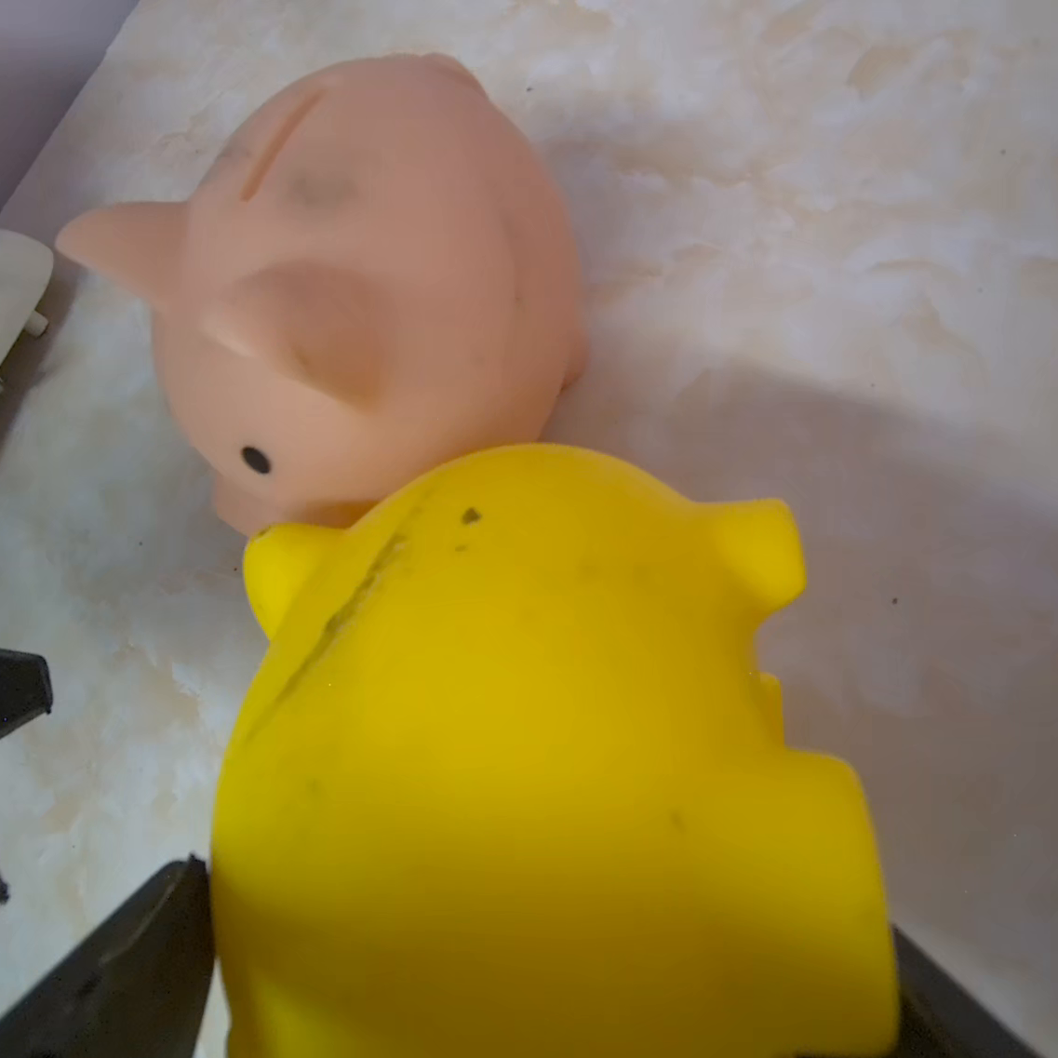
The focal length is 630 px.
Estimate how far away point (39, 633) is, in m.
0.274
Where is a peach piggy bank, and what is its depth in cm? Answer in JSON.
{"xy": [356, 281], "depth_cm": 13.4}
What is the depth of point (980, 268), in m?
0.172
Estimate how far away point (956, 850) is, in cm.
13.8
